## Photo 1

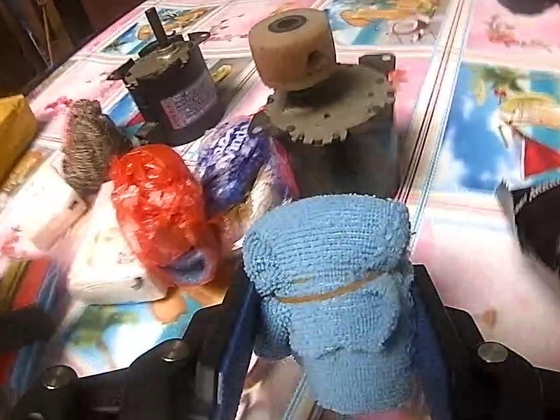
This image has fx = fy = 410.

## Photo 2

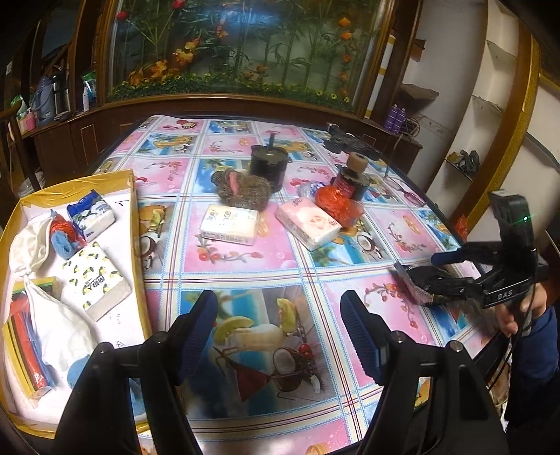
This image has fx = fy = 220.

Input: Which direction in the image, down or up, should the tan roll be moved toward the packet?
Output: Down.
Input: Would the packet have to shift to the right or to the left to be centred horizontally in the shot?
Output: Left.
